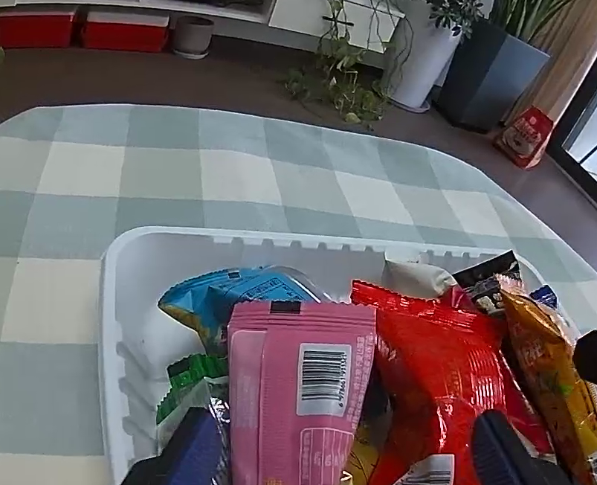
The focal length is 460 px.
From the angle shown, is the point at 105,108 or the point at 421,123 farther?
the point at 421,123

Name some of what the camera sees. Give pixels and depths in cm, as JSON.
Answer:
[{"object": "white tray", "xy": [114, 344], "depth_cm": 17.3}, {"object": "pink packet", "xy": [299, 477], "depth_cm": 13.1}]

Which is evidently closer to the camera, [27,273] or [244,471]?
[244,471]

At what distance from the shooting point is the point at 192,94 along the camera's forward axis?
1685 millimetres

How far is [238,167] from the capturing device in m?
0.353

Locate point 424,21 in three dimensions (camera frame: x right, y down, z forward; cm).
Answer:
(56.6, -106.4, 194.8)

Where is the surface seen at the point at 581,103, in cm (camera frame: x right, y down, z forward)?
(175.8, -95.2, 244.0)

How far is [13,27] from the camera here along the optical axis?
1564mm

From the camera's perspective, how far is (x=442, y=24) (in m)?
1.908

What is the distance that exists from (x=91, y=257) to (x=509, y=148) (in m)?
2.419

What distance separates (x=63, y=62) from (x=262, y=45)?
1.051 meters

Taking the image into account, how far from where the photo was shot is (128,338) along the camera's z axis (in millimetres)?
187

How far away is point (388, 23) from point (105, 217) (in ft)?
6.603

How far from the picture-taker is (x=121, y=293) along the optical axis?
0.198m

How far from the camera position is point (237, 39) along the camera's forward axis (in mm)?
2225

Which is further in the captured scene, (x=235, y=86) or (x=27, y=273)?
(x=235, y=86)

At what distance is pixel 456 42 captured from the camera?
2.021m

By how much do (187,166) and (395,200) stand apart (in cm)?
17.9
